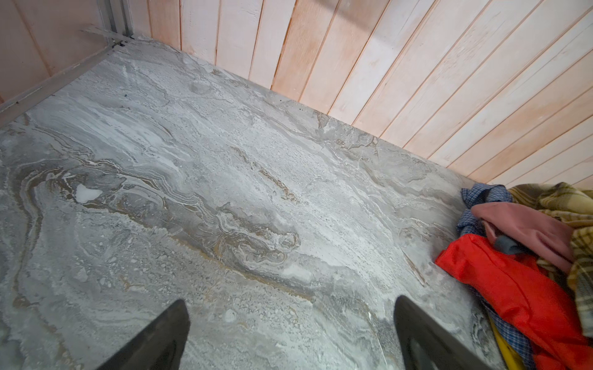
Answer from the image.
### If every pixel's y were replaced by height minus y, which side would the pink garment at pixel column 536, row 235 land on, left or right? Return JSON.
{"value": "right"}

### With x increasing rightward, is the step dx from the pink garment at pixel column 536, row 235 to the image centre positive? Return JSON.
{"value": "no"}

